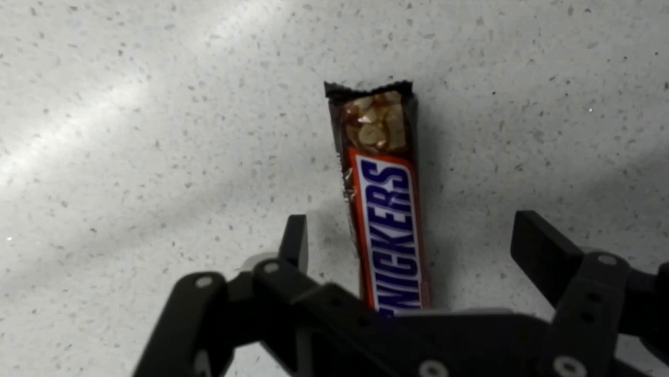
Query: How far into the scene is the dark brown wrapper near (390, 225), counting from the camera? Answer in a sentence.
Result: The dark brown wrapper near (390, 225) is at a depth of 15.0 centimetres.
Query: The white speckled counter near (130, 172) — depth? Answer in a sentence.
Result: Along the camera's viewing axis, the white speckled counter near (130, 172) is 17.0 centimetres out.
Query: Say the depth of the surface at (347, 41). Answer in a sentence.
Result: The camera is separated from the surface at (347, 41) by 15.4 centimetres.
Query: How far would I have to move to get from the dark brown wrapper near (390, 225) to the white speckled counter near (130, 172) in a straight line? Answer in a sentence.
Result: distance from the dark brown wrapper near (390, 225) to the white speckled counter near (130, 172) is roughly 11.6 centimetres
Query: Which sits in front relative to the camera, the surface at (591, 334) or the surface at (447, 34)? Answer in a sentence.
Result: When the surface at (591, 334) and the surface at (447, 34) are compared by distance to the camera, the closer is the surface at (591, 334).
